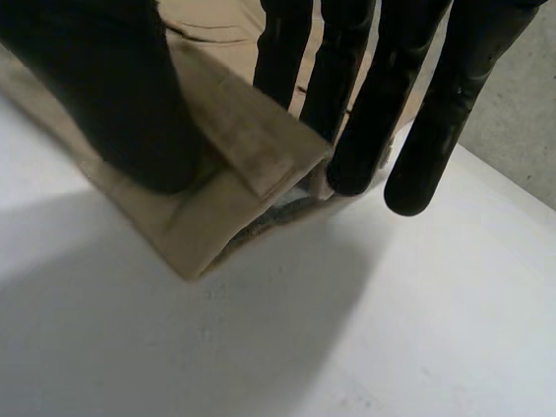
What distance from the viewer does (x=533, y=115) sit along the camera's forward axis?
20.41 inches

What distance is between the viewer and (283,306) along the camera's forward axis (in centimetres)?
12.2

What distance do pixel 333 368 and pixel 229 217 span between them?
0.053 metres

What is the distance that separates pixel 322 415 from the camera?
3.88 inches

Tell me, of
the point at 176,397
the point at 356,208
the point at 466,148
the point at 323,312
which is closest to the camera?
the point at 176,397

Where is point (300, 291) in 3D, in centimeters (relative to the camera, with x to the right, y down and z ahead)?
(0.8, 2.8, 13.1)

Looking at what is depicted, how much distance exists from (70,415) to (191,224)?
0.181ft

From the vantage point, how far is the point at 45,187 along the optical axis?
4.39 inches

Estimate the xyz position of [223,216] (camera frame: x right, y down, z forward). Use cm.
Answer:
(-1.6, 0.2, 11.4)

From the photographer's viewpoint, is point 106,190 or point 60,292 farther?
point 106,190

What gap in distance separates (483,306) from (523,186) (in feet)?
1.473

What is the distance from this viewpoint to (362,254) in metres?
0.169

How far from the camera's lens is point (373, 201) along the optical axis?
217 millimetres

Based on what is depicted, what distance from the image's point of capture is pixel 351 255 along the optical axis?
6.45 inches

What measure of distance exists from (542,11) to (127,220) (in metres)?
0.592

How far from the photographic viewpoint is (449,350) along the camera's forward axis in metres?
0.147

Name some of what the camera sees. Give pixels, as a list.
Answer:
- shorts [254,140]

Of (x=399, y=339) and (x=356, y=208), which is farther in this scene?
(x=356, y=208)
